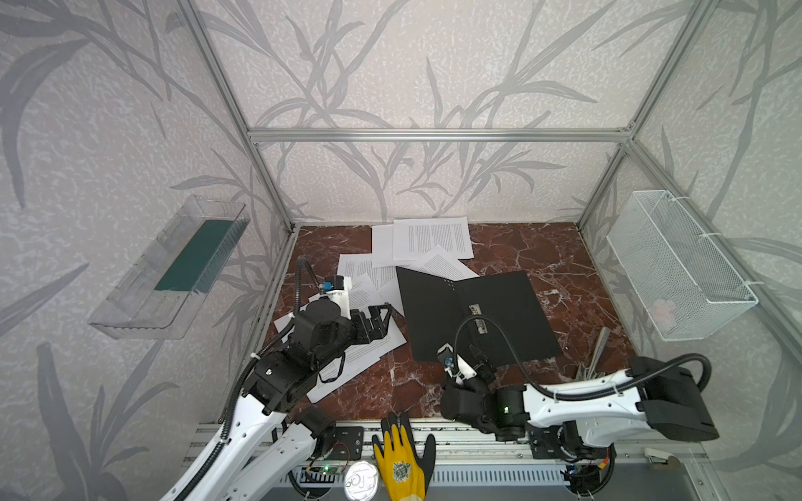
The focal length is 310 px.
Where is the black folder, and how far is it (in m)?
(499, 314), 0.996 m
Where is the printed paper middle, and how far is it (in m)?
(350, 266), 1.105 m
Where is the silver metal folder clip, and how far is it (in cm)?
(474, 308), 99.5 cm
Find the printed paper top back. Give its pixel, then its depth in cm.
(413, 238), 119.1 cm
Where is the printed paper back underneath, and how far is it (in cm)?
(382, 236), 118.9 cm
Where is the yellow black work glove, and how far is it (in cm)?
(396, 439), 73.8 cm
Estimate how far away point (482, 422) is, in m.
0.568
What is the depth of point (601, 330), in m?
0.928
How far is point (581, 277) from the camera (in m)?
1.082
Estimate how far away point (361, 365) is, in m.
0.894
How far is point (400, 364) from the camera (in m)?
0.885
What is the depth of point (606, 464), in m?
0.719
